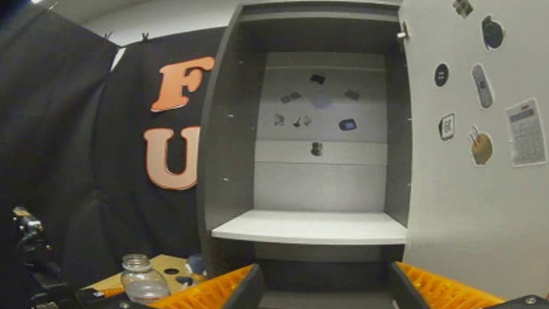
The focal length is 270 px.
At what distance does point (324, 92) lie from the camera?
0.649 m

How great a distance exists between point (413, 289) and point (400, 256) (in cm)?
38.6

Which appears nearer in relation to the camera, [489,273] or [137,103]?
[489,273]

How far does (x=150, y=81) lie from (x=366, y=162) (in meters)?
0.872

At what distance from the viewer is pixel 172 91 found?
35.05 inches

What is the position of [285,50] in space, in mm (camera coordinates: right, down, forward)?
(18, -320, 660)

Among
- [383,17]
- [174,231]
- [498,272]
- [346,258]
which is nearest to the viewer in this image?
[498,272]

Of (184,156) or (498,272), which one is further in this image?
(184,156)

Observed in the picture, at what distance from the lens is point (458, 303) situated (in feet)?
0.226

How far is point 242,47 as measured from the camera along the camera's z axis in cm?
50.1

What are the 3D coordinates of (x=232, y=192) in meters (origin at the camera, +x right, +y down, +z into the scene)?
(-0.084, 0.083, 0.499)

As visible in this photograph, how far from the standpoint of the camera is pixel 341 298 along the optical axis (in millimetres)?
435

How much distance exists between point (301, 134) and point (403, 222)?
13.52 inches

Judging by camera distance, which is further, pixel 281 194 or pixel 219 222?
pixel 281 194

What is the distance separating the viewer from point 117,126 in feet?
2.991

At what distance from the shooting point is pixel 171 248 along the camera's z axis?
2.719 ft

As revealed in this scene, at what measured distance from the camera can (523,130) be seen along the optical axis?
117 mm

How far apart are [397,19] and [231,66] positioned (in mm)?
349

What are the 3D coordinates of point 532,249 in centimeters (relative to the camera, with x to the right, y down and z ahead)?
(16.1, 6.8, 9.3)

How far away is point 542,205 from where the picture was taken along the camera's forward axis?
9.2cm

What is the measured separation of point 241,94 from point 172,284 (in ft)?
1.883

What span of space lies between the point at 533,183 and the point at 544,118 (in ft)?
0.163

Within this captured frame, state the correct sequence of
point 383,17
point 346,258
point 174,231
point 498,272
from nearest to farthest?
point 498,272, point 383,17, point 346,258, point 174,231
